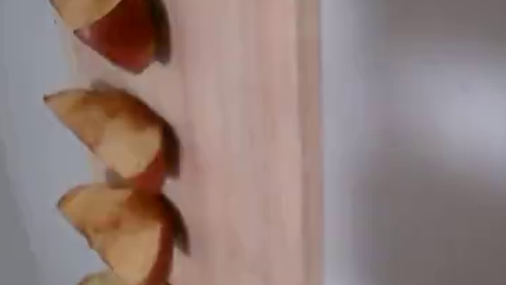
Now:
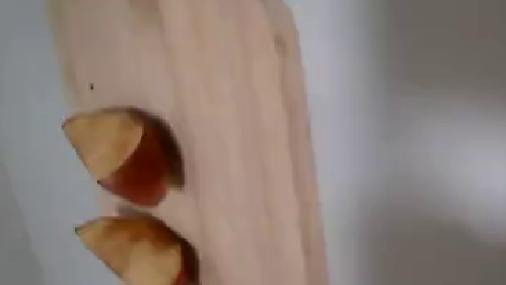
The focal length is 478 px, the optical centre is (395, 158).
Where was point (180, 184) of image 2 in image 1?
[166, 57]
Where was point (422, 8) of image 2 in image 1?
out of view
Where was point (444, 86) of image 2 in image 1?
out of view
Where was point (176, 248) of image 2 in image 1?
[156, 128]
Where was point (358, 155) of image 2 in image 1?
[375, 31]
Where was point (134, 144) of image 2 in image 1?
out of view
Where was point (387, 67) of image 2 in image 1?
out of view
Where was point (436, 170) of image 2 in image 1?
[464, 50]
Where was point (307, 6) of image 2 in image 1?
out of view
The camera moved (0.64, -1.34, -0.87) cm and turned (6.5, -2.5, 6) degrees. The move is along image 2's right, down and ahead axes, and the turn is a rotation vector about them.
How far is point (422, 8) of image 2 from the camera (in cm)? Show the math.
In image 1: out of view, so can't triangulate
Depth by eye: about 8.5 cm
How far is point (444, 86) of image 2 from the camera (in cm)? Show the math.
In image 1: out of view, so can't triangulate
Depth by eye: about 8.8 cm
